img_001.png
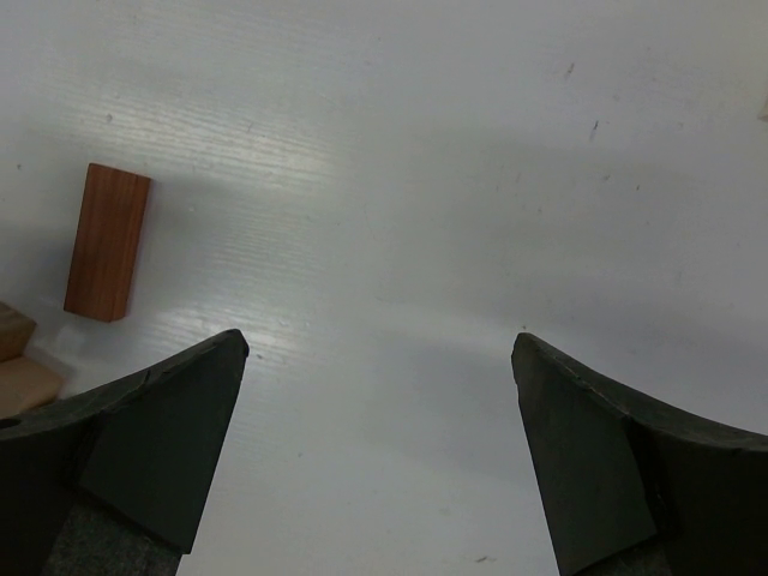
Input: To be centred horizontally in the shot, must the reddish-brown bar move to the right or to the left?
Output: Right
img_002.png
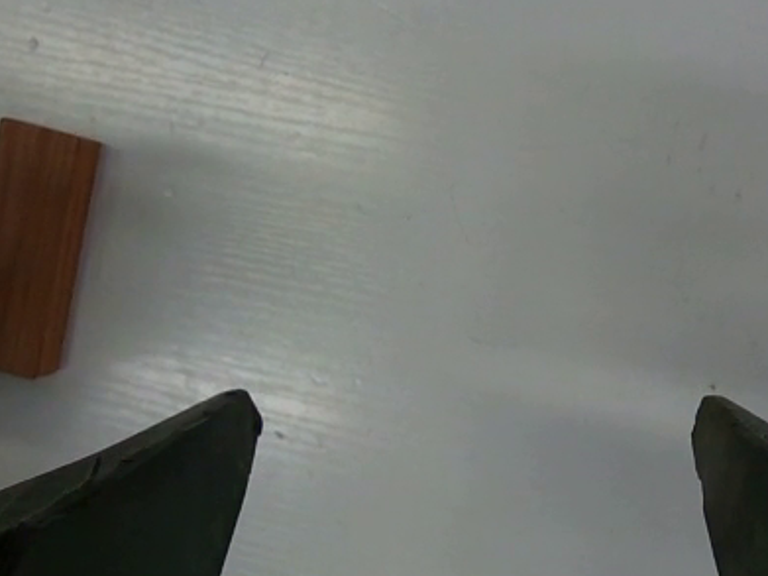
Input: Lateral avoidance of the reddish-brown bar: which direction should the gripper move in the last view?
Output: Right
